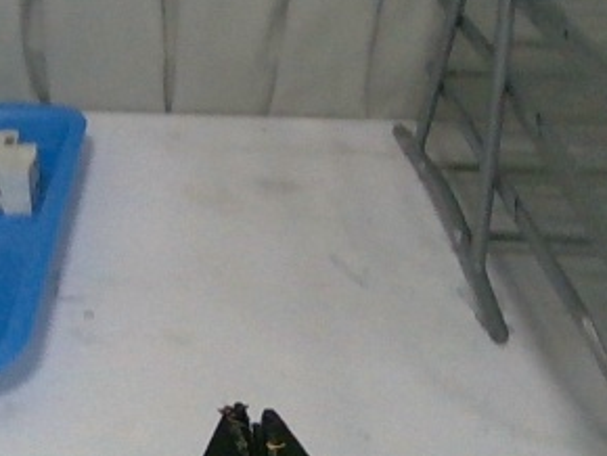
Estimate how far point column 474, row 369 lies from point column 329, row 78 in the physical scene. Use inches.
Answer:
about 13 in
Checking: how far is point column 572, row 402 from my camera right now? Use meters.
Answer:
about 0.49 m
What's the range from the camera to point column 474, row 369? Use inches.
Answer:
about 20 in
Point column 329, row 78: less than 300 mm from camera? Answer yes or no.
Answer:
no
